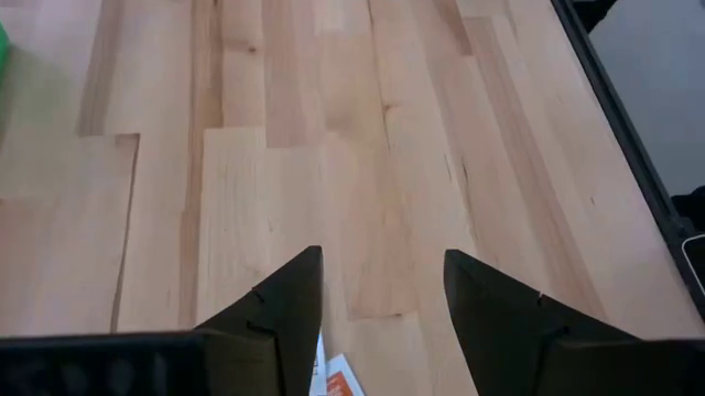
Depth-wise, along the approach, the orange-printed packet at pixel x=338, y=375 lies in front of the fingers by 58 mm.
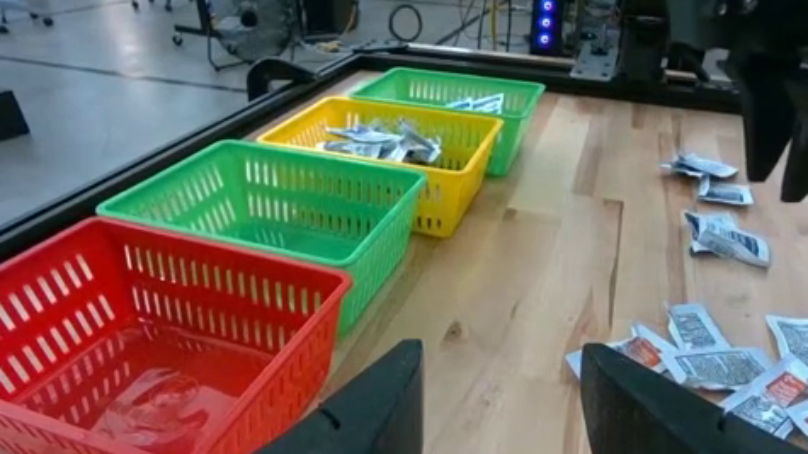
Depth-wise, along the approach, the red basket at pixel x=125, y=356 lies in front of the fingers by 164 mm.
